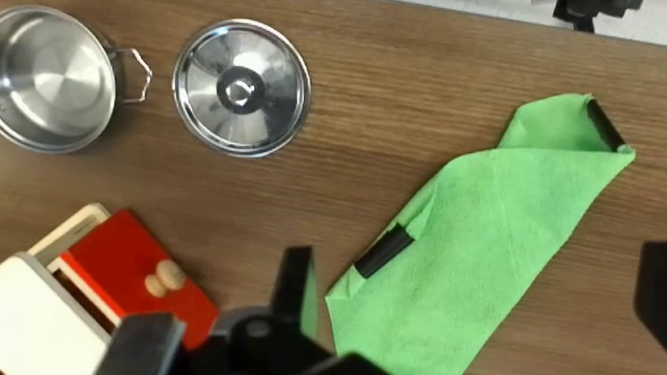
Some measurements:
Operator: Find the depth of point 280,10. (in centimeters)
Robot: 43 centimeters
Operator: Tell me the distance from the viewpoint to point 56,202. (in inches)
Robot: 19 inches
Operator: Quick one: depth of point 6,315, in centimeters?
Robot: 39 centimeters
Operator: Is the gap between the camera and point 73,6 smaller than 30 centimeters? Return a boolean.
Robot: False
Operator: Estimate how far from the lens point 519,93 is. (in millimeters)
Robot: 417 millimeters
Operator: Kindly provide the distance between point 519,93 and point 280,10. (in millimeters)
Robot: 178 millimeters
